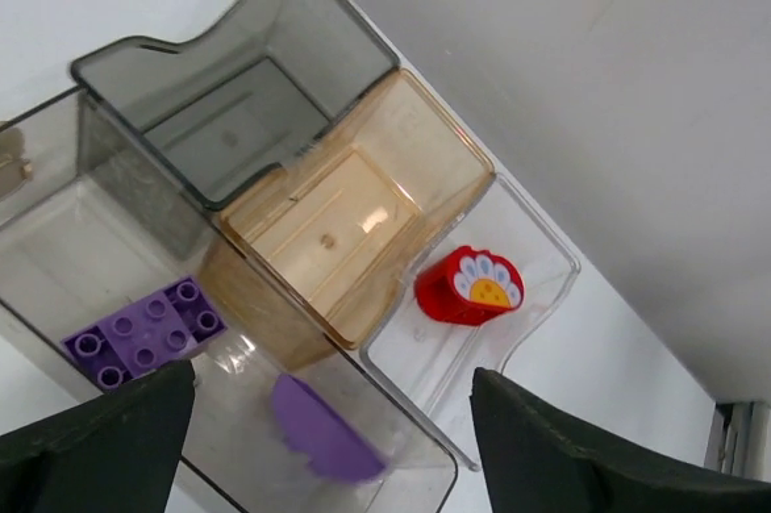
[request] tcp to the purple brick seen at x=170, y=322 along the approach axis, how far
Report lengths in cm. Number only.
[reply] 6.4
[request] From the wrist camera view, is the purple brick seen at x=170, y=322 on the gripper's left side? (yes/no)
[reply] yes
